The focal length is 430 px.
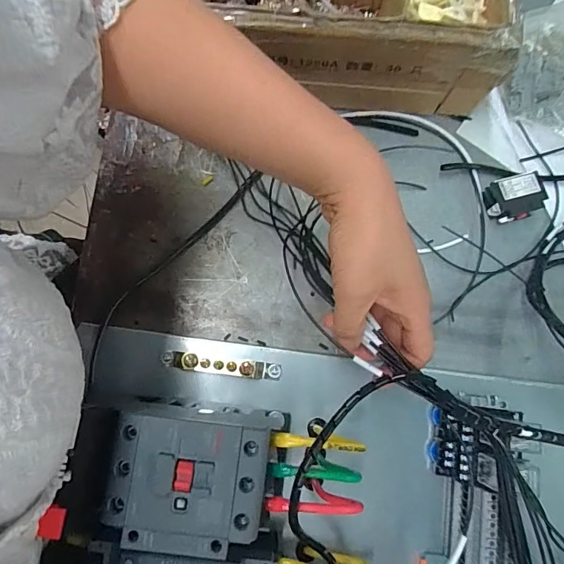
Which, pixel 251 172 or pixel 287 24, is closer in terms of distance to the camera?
pixel 287 24

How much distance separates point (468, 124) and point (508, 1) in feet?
0.363

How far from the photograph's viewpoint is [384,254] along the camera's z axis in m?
0.266

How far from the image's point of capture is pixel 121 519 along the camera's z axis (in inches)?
9.78

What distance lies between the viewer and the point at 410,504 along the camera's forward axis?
1.184ft

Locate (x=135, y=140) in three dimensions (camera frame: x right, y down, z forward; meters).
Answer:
(-0.144, -0.140, 0.424)

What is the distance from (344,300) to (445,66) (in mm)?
243

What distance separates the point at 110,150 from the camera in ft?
1.386

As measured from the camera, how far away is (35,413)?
174 mm

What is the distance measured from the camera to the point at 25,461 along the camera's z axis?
174 millimetres

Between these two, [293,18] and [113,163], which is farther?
[113,163]

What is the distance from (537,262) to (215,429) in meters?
0.342

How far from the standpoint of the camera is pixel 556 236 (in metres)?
0.413

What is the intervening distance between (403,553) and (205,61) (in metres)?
0.394

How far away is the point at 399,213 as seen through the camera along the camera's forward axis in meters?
0.268

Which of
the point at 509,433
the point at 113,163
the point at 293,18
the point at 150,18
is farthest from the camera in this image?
the point at 113,163

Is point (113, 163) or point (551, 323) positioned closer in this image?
point (551, 323)

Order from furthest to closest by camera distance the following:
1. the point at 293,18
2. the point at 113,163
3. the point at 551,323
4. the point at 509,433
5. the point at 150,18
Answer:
the point at 113,163 > the point at 551,323 > the point at 293,18 > the point at 509,433 > the point at 150,18

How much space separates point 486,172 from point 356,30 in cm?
19.1

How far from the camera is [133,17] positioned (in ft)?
0.759

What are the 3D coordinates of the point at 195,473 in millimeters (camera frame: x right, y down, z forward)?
(-51, 112, 252)

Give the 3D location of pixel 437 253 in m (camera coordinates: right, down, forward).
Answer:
(0.149, -0.028, 0.412)

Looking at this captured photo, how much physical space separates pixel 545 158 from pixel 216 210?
0.336 m
